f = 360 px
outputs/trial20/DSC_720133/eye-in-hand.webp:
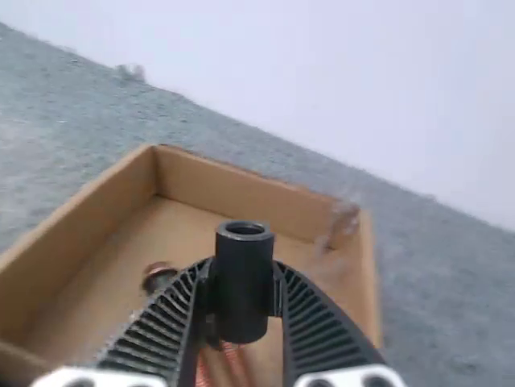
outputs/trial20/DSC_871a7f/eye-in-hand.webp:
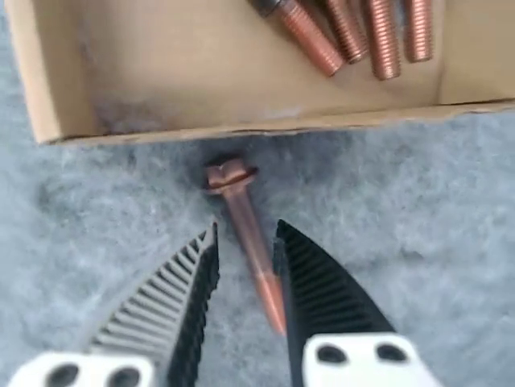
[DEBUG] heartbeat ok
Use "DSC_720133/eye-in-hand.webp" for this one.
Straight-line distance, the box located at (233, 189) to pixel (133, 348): 0.21 meters.
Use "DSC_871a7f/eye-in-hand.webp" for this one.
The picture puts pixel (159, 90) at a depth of 0.13 meters.
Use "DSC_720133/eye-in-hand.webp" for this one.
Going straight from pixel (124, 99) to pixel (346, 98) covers 0.27 meters.
